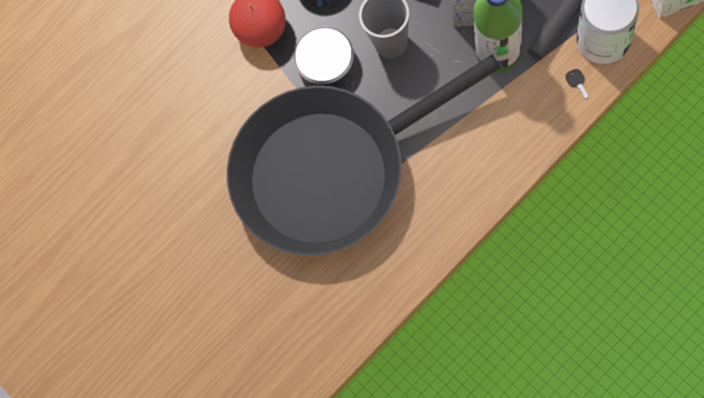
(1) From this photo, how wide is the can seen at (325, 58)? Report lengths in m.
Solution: I'd say 0.09 metres.
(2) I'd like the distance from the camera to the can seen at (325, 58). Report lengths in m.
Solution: The can seen at (325, 58) sits about 1.56 metres away.
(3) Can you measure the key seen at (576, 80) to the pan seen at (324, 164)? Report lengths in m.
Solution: It's about 0.37 metres.
